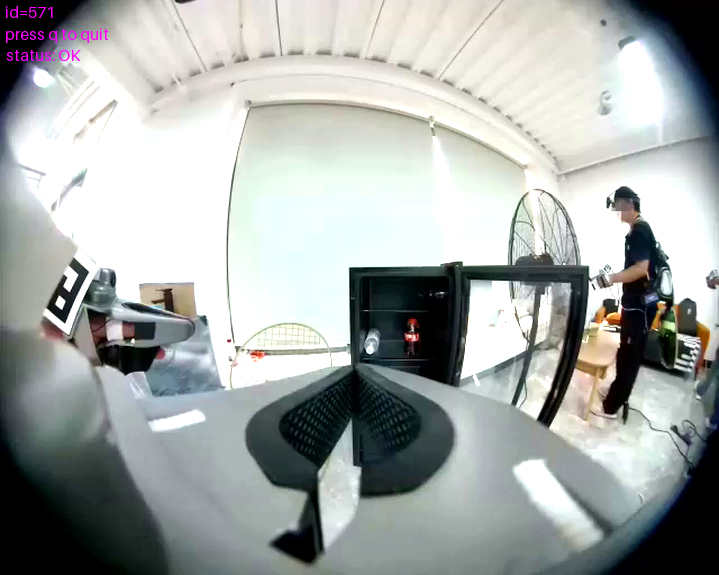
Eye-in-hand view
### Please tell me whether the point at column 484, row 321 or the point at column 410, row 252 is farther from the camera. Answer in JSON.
{"result": "point at column 410, row 252"}

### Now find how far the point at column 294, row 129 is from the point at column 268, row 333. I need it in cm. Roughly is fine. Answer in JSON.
{"result_cm": 163}

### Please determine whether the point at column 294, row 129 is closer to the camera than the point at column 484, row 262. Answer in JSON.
{"result": true}

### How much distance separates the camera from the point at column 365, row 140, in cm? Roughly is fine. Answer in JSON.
{"result_cm": 116}

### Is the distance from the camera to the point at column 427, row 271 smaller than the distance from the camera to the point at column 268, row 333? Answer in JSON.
{"result": true}

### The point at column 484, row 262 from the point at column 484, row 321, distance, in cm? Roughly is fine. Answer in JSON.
{"result_cm": 132}

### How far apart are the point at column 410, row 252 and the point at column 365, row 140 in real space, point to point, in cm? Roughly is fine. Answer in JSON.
{"result_cm": 101}

